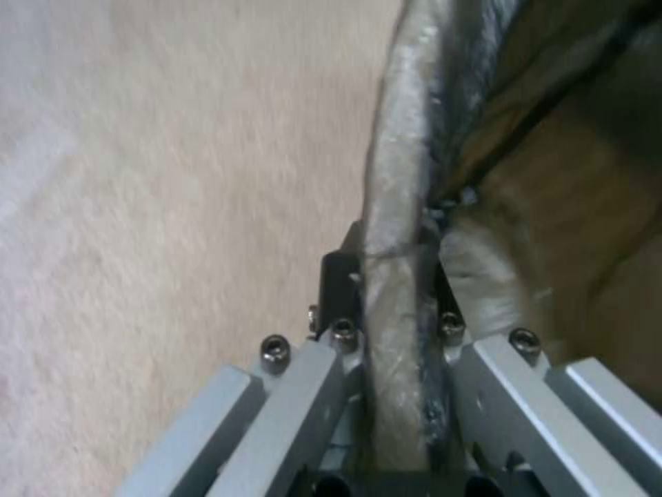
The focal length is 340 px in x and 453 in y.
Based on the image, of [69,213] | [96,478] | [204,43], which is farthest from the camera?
[204,43]

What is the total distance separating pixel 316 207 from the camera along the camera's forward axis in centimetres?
33.2

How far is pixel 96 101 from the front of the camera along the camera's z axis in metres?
0.348

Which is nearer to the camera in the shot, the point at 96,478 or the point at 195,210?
the point at 96,478

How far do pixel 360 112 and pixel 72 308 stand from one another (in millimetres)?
309

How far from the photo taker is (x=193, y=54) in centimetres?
37.0

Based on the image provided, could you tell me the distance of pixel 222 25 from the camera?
382 millimetres

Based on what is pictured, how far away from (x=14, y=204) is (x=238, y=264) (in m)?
0.218

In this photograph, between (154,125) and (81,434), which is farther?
(154,125)

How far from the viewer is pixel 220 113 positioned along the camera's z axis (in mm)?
354

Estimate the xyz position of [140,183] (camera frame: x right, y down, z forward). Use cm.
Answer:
(-18.8, -5.1, 32.8)

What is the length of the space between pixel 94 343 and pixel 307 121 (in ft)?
0.826

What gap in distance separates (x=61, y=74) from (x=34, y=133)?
0.057 metres

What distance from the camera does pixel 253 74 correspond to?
0.368 m

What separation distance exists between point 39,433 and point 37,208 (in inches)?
6.05

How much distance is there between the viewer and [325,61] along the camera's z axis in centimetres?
37.9

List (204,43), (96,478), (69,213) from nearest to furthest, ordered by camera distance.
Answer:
(96,478) → (69,213) → (204,43)

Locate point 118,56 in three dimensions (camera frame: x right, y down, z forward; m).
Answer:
(-0.233, -0.161, 0.364)

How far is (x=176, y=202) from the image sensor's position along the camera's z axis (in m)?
0.324

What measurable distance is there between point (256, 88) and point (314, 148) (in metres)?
0.084

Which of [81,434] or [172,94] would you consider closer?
[81,434]

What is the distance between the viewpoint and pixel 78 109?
344mm

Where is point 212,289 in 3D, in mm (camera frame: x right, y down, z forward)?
(-109, 25, 305)
